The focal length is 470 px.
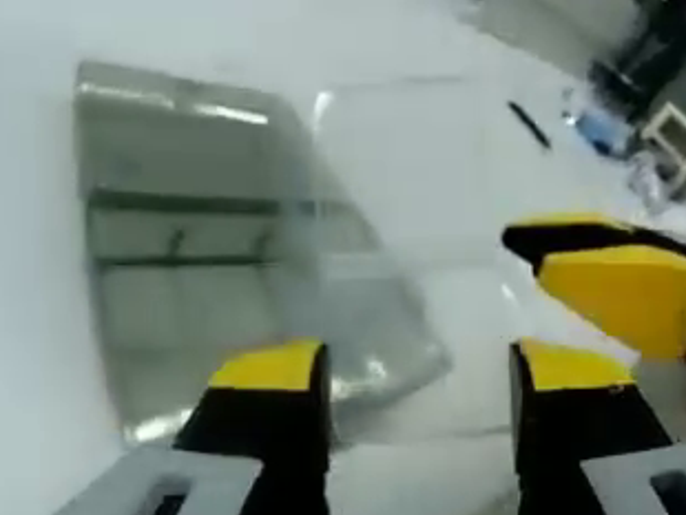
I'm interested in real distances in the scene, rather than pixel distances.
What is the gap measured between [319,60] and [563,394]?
47.5 cm

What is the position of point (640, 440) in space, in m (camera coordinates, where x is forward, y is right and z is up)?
(0.063, 0.046, -0.034)

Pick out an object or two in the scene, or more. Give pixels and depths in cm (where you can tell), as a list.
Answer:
- dual guide fixture (206, 248): 25.5 cm
- clear panel (417, 171)

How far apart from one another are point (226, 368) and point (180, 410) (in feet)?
0.399

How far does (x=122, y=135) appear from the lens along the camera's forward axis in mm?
242

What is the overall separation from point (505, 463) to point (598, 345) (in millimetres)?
204

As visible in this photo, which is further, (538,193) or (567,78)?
(567,78)

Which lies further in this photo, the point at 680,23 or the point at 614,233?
the point at 680,23

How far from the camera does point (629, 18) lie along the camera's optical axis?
1289 mm

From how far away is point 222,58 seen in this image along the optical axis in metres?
0.389

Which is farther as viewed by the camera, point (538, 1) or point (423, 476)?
point (538, 1)

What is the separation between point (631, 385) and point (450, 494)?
195mm

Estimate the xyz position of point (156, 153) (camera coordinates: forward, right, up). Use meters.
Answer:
(0.250, -0.108, 0.054)

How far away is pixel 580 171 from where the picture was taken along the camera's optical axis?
73.5 centimetres

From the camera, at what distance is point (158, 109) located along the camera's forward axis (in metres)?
0.275

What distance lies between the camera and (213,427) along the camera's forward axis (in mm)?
82

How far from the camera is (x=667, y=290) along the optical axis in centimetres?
10.4

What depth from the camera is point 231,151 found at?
0.951ft
